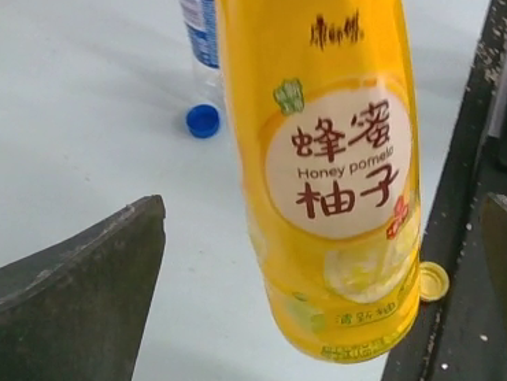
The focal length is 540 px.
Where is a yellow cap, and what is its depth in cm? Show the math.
Location: (432, 277)
Edge pixels: (434, 263), (434, 300)
Apparent size = 300 - 263 = 37 px
Real size ≈ 3.0 cm
Distance = focal length × real size / apparent size = 540 × 3.0 / 37 = 43.8 cm
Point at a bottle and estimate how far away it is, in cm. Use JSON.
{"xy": [311, 14], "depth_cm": 13.4}
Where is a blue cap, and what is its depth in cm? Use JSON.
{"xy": [202, 119], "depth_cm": 48.6}
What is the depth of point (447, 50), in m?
0.565
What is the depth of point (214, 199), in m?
0.455
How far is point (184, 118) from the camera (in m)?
0.496
